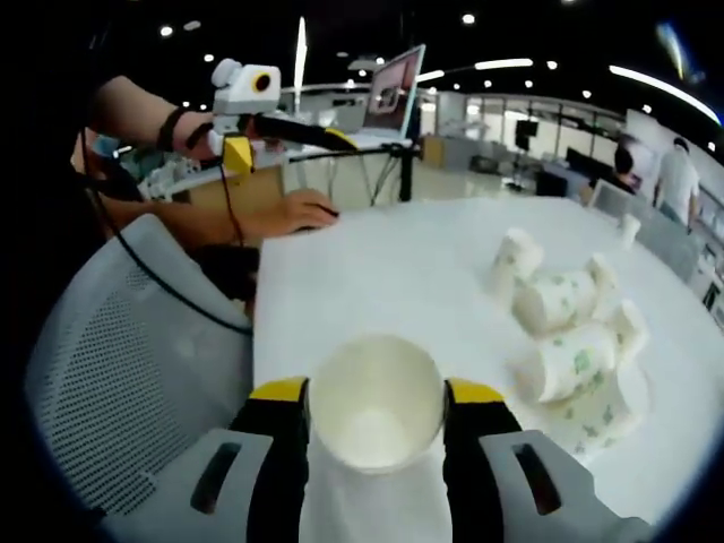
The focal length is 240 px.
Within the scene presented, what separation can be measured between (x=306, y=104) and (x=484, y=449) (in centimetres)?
612.4

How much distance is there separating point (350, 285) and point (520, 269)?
0.680 feet

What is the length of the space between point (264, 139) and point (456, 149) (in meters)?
4.98

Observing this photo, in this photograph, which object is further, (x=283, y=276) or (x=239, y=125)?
(x=283, y=276)

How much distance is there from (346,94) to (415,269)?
18.953 feet

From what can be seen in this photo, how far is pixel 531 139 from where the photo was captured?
317.5 cm

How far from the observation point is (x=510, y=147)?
12.810 ft

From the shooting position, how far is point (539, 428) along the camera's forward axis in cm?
13.6

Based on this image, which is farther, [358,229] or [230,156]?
[358,229]

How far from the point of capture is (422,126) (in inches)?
185.15

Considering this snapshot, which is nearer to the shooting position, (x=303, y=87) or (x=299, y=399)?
(x=299, y=399)

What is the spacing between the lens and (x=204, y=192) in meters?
1.45

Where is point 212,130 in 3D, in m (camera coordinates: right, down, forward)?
(-0.166, -0.147, 0.169)

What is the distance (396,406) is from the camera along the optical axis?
0.10 m

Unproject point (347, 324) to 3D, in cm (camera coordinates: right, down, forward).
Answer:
(-2.9, 5.1, 24.9)

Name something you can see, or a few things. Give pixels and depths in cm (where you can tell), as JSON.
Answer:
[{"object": "upright paper cup", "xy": [376, 416], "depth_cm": 9.1}, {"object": "white bench", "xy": [397, 272], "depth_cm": 32.8}, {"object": "grey mesh chair", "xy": [125, 351]}]

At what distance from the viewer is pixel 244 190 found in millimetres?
1532

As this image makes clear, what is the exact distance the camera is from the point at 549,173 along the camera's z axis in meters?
3.07
